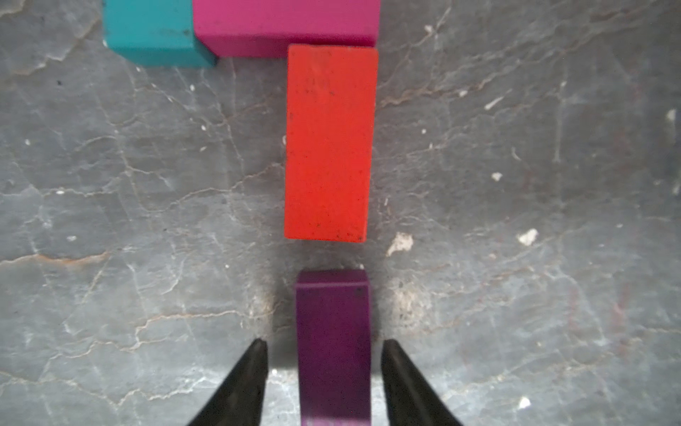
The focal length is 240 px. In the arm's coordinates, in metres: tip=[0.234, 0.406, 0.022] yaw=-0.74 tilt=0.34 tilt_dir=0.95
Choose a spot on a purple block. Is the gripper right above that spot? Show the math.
Purple block: at (332, 332)
Where the gripper would land: (331, 349)
Offset right in the picture ≈ 0.000 m
Offset up in the picture ≈ 0.011 m
Picture right, in the arm's axes = (cos(yaw), sin(yaw)) = (cos(-0.74), sin(-0.74)) = (0.738, -0.674)
Picture up, in the arm's axes = (-sin(yaw), cos(yaw)) = (0.674, 0.738)
Move = offset right × picture right + offset up × picture up = 0.000 × (0.738, -0.674) + 0.011 × (0.674, 0.738) = (0.007, 0.008) m
Goal = tip + move = (0.234, 0.406) + (0.007, 0.008) = (0.241, 0.414) m
Length of the move = √(0.007² + 0.008²) = 0.011 m
Lined up (within 0.02 m)? 0.011 < 0.02, so yes
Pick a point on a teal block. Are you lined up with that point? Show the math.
Teal block: at (154, 33)
Where the gripper would land: (331, 349)
Offset right in the picture ≈ -0.058 m
Offset up in the picture ≈ 0.107 m
Picture right, in the arm's axes = (cos(yaw), sin(yaw)) = (cos(-0.74), sin(-0.74)) = (0.738, -0.674)
Picture up, in the arm's axes = (-sin(yaw), cos(yaw)) = (0.674, 0.738)
Move = offset right × picture right + offset up × picture up = -0.058 × (0.738, -0.674) + 0.107 × (0.674, 0.738) = (0.029, 0.118) m
Goal = tip + move = (0.234, 0.406) + (0.029, 0.118) = (0.263, 0.524) m
Length of the move = √(0.029² + 0.118²) = 0.122 m
Lined up (within 0.02 m)? 0.122 ≥ 0.02, so no
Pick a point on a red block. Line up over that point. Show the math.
Red block: at (327, 144)
Where the gripper would land: (331, 349)
Offset right in the picture ≈ -0.002 m
Offset up in the picture ≈ 0.074 m
Picture right, in the arm's axes = (cos(yaw), sin(yaw)) = (cos(-0.74), sin(-0.74)) = (0.738, -0.674)
Picture up, in the arm's axes = (-sin(yaw), cos(yaw)) = (0.674, 0.738)
Move = offset right × picture right + offset up × picture up = -0.002 × (0.738, -0.674) + 0.074 × (0.674, 0.738) = (0.048, 0.056) m
Goal = tip + move = (0.234, 0.406) + (0.048, 0.056) = (0.282, 0.462) m
Length of the move = √(0.048² + 0.056²) = 0.074 m
Already lined up (within 0.02 m)? 0.074 ≥ 0.02, so no
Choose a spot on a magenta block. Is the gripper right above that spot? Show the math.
Magenta block: at (284, 26)
Where the gripper would land: (331, 349)
Offset right in the picture ≈ -0.016 m
Offset up in the picture ≈ 0.108 m
Picture right, in the arm's axes = (cos(yaw), sin(yaw)) = (cos(-0.74), sin(-0.74)) = (0.738, -0.674)
Picture up, in the arm's axes = (-sin(yaw), cos(yaw)) = (0.674, 0.738)
Move = offset right × picture right + offset up × picture up = -0.016 × (0.738, -0.674) + 0.108 × (0.674, 0.738) = (0.061, 0.090) m
Goal = tip + move = (0.234, 0.406) + (0.061, 0.090) = (0.295, 0.496) m
Length of the move = √(0.061² + 0.090²) = 0.109 m
Lined up (within 0.02 m)? 0.109 ≥ 0.02, so no
